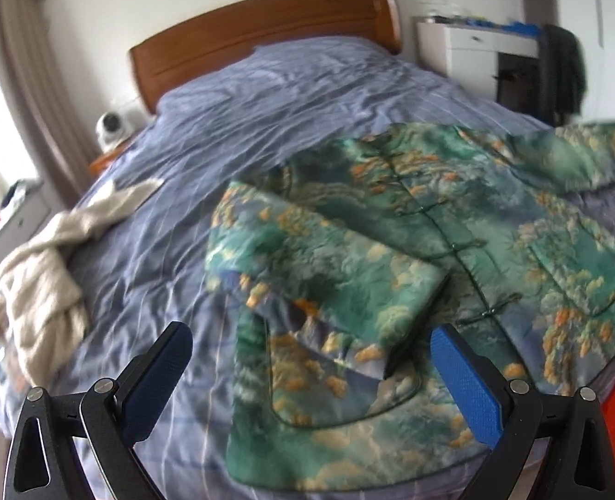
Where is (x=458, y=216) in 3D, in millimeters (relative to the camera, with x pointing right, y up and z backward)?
(202, 45, -342)

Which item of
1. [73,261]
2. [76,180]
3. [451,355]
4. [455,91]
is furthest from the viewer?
[76,180]

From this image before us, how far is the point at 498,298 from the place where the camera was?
24.4cm

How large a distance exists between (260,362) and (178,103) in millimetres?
1526

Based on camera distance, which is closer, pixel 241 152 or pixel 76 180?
pixel 241 152

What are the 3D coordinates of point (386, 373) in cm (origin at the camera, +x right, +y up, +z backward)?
(6.6, -10.3, -21.5)

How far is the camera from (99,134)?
4.960 ft

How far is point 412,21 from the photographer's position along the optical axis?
1364 millimetres

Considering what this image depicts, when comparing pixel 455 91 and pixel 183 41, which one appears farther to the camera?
pixel 183 41

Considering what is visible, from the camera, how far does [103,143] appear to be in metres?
1.557

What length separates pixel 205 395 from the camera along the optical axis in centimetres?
26.1

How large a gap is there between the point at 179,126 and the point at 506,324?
1.278m

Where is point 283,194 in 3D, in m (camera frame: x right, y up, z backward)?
(-0.038, 0.089, -0.452)

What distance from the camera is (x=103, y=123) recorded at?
4.872 feet

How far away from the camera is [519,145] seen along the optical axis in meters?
0.417

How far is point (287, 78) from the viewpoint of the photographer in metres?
1.209

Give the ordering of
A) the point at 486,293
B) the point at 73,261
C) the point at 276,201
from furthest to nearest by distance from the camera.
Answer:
1. the point at 73,261
2. the point at 276,201
3. the point at 486,293

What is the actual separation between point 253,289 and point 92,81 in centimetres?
231.5

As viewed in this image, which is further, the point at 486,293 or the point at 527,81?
the point at 527,81

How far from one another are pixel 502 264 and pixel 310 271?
0.220 metres

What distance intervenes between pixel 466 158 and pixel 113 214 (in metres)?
0.742

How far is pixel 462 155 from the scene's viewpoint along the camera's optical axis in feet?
1.441

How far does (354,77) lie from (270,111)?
1.511ft
